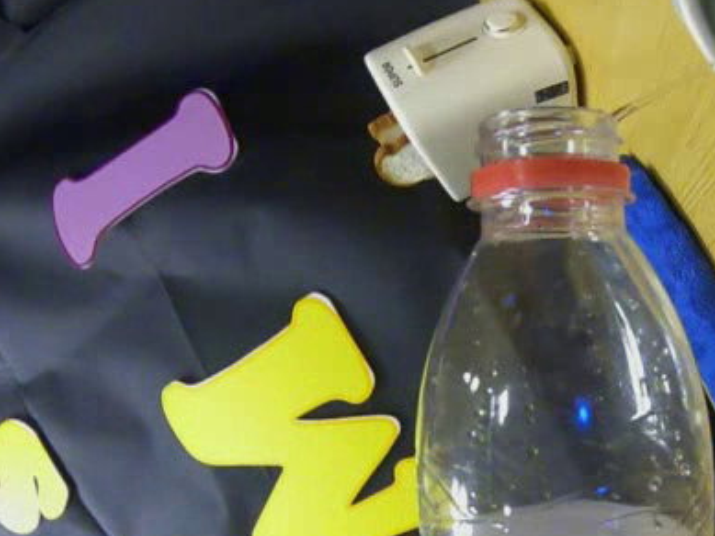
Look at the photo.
Operator: What depth would a depth sensor at the camera report for the point at x=291, y=127 (meters)?
Robot: From where the picture was taken, the point at x=291, y=127 is about 0.763 m away.
Operator: Which is closest to the camera between the point at x=554, y=191 and the point at x=471, y=105?
Robot: In this photo, of the point at x=554, y=191 and the point at x=471, y=105, the one closer to the camera is the point at x=554, y=191.
Operator: What distance is the point at x=423, y=112 from the camera at (meters)?
Robot: The picture puts the point at x=423, y=112 at a depth of 0.424 m.
Operator: What's the range from the camera to the point at x=427, y=217 (meters)?
Robot: The z-distance from the camera to the point at x=427, y=217 is 0.663 m.
Operator: Estimate the camera's range to the point at x=204, y=424. Measure in meters.
Robot: The distance between the lens and the point at x=204, y=424 is 0.717 m.
Operator: Checking: how far is the point at x=363, y=483 from my camera right now (meters)?
Robot: From where the picture was taken, the point at x=363, y=483 is about 0.632 m away.
Operator: What's the straight distance from the point at x=363, y=483 over to the point at x=291, y=127 (meters)?
Robot: distance from the point at x=363, y=483 to the point at x=291, y=127 is roughly 0.511 m
